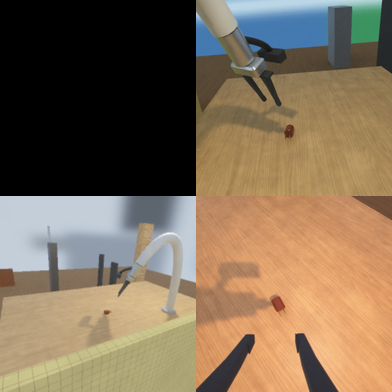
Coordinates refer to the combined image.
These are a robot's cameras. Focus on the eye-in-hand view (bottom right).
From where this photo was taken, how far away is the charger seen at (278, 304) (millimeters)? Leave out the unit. 209
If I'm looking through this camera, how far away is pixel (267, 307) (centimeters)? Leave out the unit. 23.1
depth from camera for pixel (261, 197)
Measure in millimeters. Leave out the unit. 357
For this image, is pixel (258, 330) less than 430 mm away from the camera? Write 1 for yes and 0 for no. 1
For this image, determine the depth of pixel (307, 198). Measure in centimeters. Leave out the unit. 37.5
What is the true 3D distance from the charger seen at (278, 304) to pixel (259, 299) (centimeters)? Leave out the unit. 6.1
